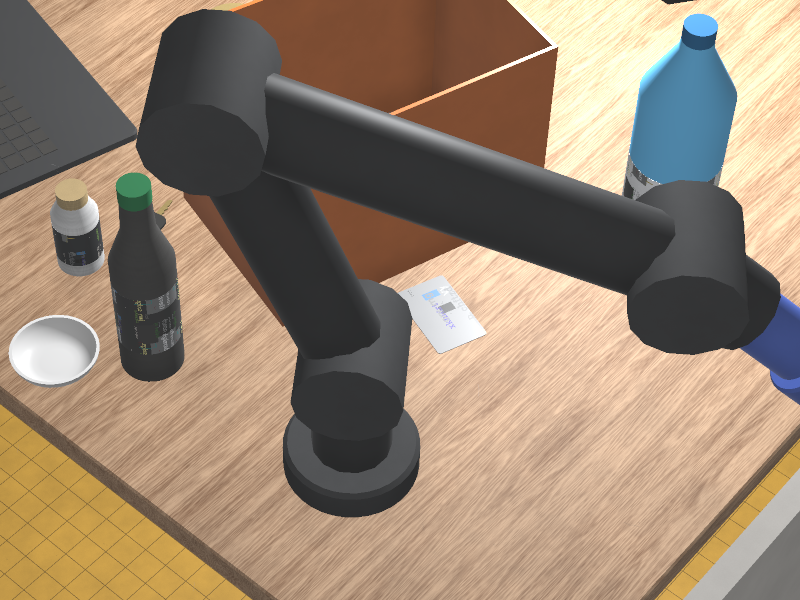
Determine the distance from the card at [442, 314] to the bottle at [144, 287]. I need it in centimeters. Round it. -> 31
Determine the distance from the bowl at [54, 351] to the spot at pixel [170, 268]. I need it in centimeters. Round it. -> 18
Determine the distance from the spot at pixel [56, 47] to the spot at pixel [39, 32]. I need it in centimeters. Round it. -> 3
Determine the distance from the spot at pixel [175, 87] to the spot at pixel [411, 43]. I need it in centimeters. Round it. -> 65
